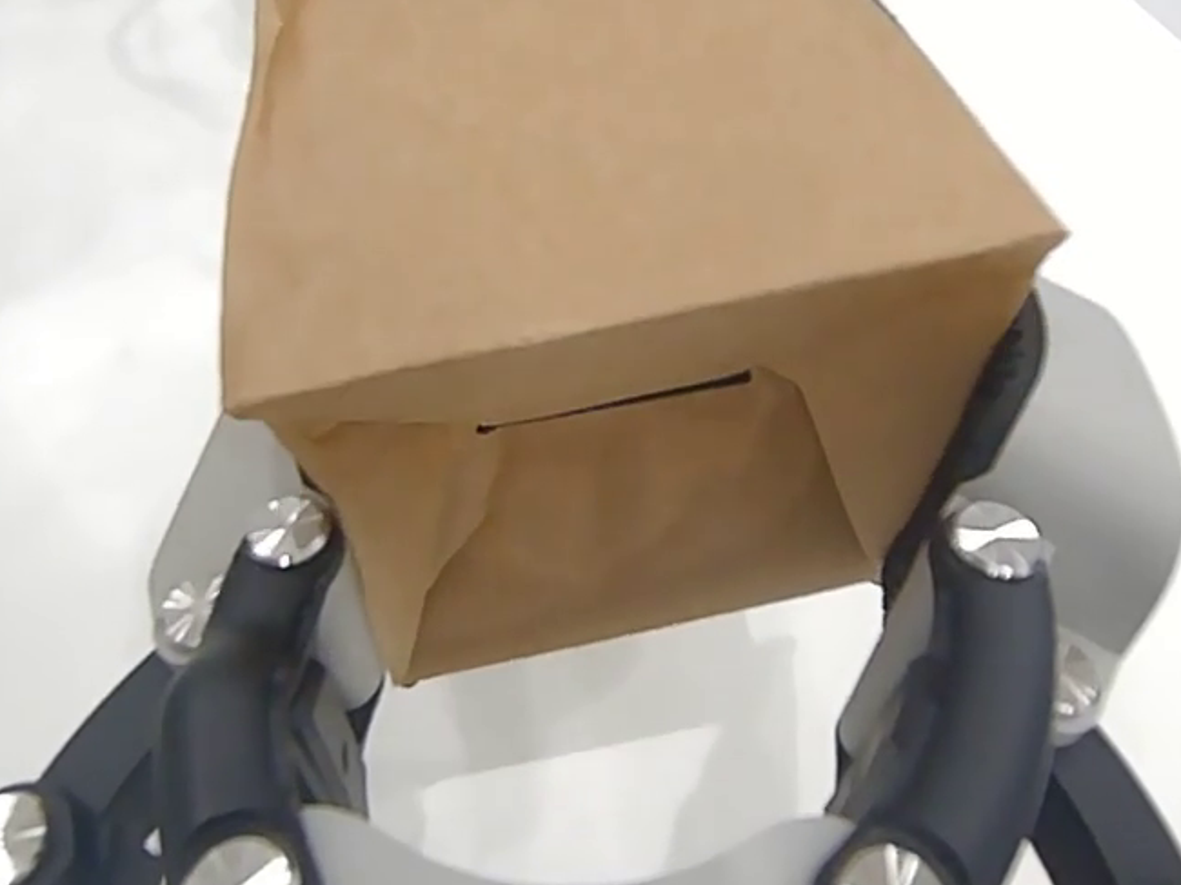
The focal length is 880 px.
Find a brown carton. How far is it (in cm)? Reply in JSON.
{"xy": [622, 268], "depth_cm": 8.3}
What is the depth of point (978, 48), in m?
0.33
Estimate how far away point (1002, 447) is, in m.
0.08
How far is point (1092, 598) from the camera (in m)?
0.07
